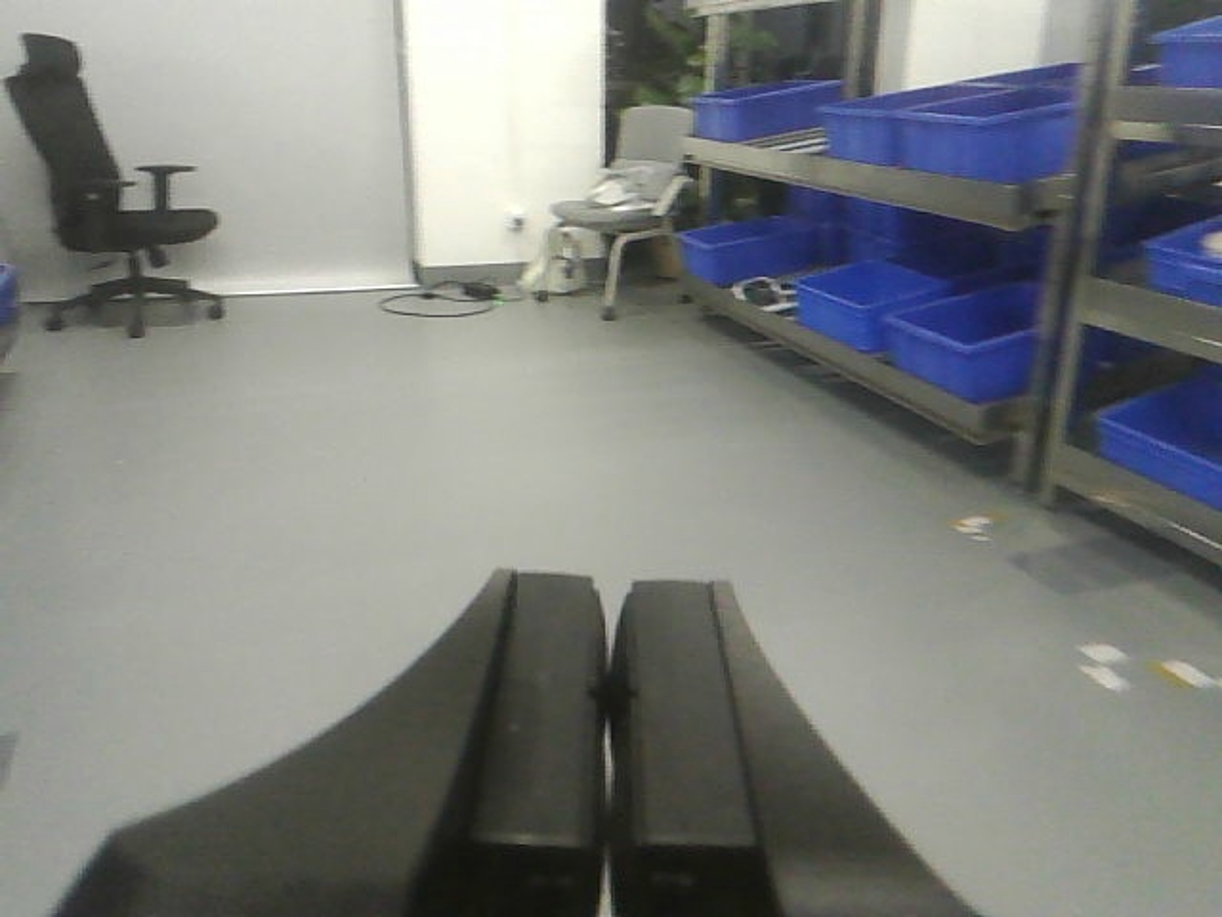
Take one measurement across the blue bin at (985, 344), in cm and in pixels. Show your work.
True span ~ 38.5 cm
Edges: (895, 363), (1036, 335)
Span in pixels = sqrt((1036 - 895)**2 + (363 - 335)**2) = 144 px
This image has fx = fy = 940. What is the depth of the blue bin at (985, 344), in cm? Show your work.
Distance from the camera = focal length * true span / span in pixels = 940 * 38.5 / 144 = 251.3 cm
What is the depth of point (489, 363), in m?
3.478
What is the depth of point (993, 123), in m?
2.283
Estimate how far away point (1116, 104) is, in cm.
193.0
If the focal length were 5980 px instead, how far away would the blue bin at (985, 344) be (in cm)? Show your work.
Distance from the camera = focal length * true span / span in pixels = 5980 * 38.5 / 144 = 1598.8 cm
